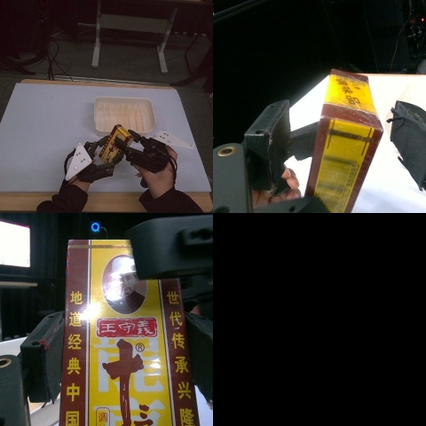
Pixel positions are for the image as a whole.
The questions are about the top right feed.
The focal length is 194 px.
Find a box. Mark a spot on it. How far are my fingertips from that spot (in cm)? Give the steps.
Where the fingertips would meet: at (337, 117), depth ~ 11.2 cm
Box: at (347, 146), depth ~ 7.2 cm
Forward = object depth - fingertip depth = 7.2 - 11.2 = -4.0 cm
Right of the fingertips ~ 0.1 cm
Down from the fingertips ~ 0.9 cm
Total distance = sqrt(forward**2 + right**2 + down**2) = sqrt((-4.0)**2 + 0.1**2 + 0.9**2) = 4.1 cm
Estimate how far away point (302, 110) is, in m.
0.588
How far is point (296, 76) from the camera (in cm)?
134.6
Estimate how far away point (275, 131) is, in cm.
7.8
